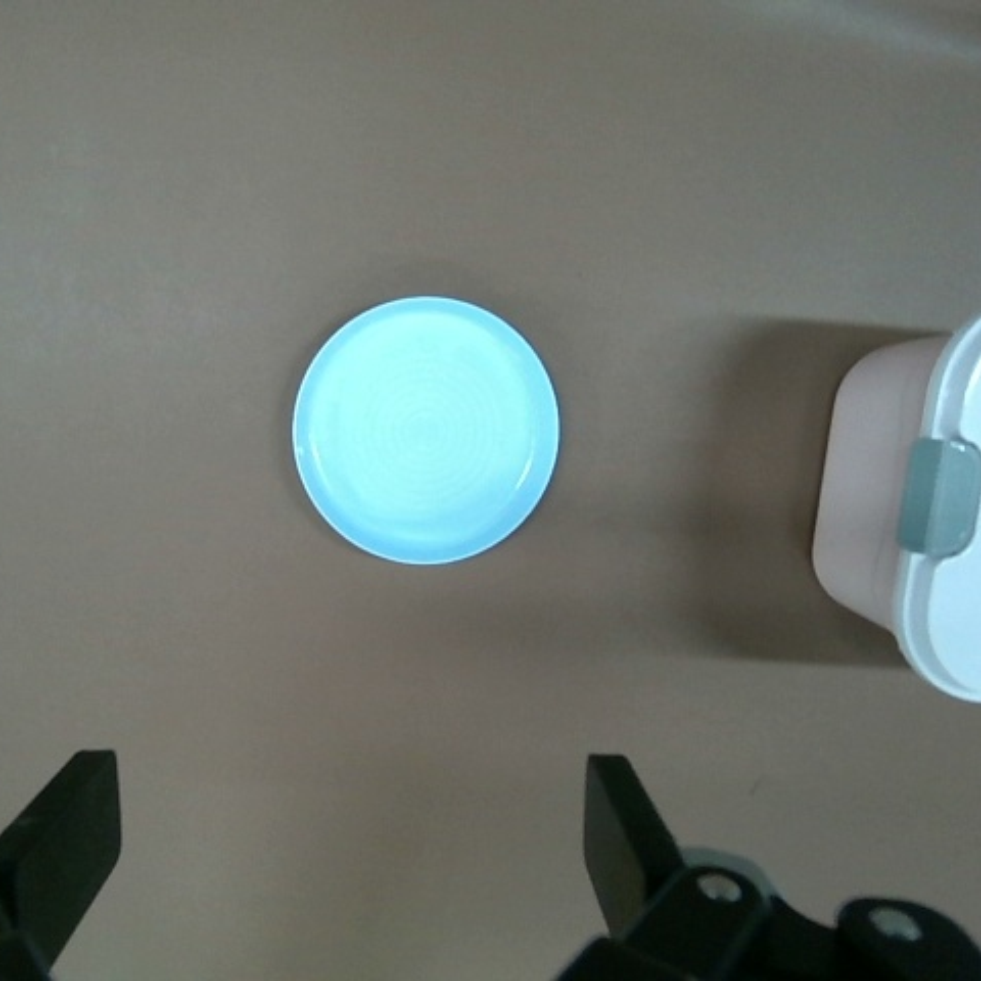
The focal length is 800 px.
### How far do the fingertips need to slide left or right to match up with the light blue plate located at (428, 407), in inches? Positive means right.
1.1

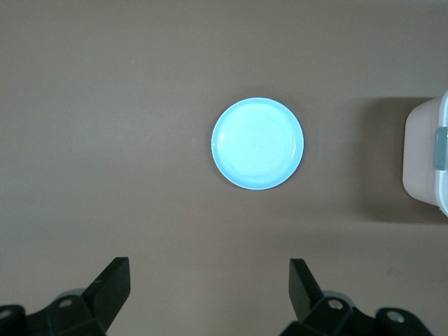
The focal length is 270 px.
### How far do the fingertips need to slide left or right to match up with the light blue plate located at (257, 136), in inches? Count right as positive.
2.9

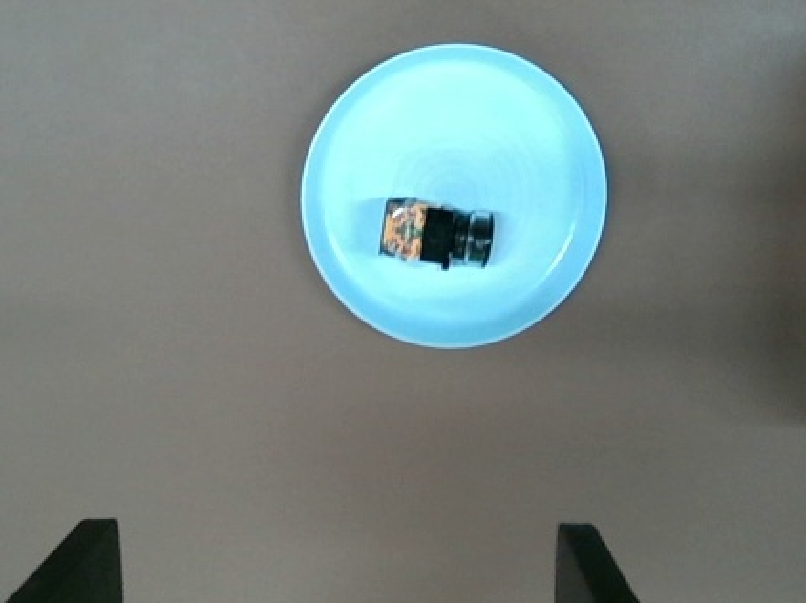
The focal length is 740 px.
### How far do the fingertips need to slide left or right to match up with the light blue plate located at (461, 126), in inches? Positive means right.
2.2

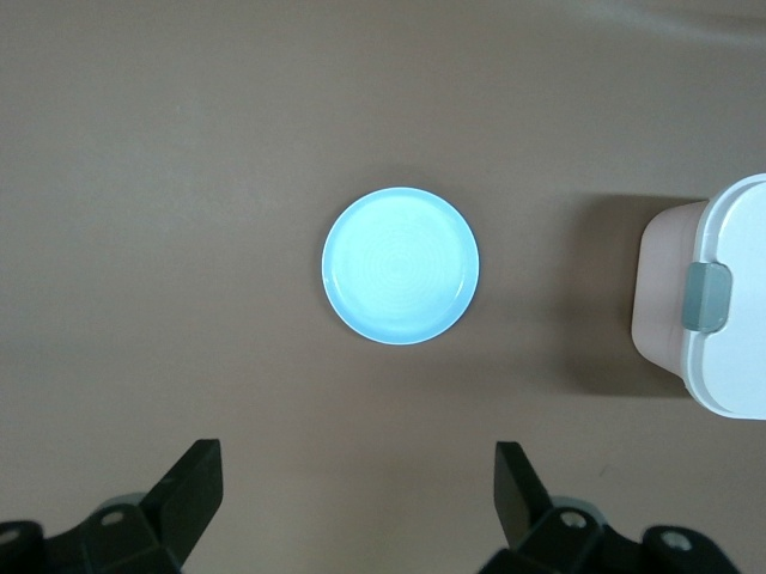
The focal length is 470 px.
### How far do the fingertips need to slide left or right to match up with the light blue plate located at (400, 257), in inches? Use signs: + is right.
1.0

